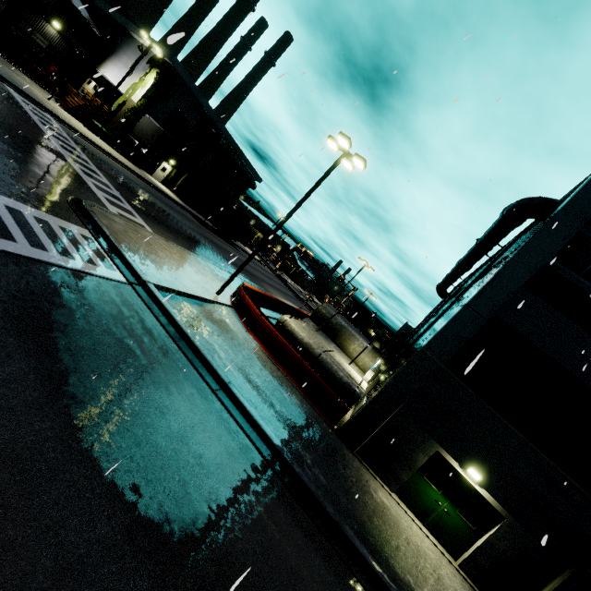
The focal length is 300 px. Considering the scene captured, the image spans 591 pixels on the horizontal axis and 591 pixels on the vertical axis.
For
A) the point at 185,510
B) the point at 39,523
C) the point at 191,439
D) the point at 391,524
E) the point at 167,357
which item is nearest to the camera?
the point at 39,523

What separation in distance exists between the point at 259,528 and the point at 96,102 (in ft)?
120

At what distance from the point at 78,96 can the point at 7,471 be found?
36165 mm

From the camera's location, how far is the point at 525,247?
1171cm

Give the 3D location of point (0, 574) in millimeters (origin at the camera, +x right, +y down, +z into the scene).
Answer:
(-2826, 2675, 2830)

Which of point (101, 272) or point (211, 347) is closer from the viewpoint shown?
point (101, 272)

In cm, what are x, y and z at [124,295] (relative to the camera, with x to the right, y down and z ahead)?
(-509, 1, 877)

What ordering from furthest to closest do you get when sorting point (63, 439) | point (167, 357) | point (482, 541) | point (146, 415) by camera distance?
point (482, 541) → point (167, 357) → point (146, 415) → point (63, 439)

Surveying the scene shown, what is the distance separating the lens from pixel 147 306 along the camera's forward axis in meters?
9.25

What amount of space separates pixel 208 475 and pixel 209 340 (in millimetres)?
6094

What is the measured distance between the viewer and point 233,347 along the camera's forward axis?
39.8ft

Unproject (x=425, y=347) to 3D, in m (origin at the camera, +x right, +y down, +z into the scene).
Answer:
(5.31, 2.13, 12.09)

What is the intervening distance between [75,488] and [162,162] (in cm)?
3873

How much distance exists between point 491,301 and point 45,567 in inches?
542

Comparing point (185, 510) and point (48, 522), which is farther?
point (185, 510)

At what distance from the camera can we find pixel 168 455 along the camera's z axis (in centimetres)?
538

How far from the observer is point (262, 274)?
44.4 metres

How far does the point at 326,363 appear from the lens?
1446cm

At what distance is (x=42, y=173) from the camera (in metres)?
11.6

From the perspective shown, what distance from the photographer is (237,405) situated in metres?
8.31

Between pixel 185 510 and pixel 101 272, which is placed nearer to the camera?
pixel 185 510

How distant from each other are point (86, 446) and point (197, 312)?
8.41 m

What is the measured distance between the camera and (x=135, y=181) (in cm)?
2611
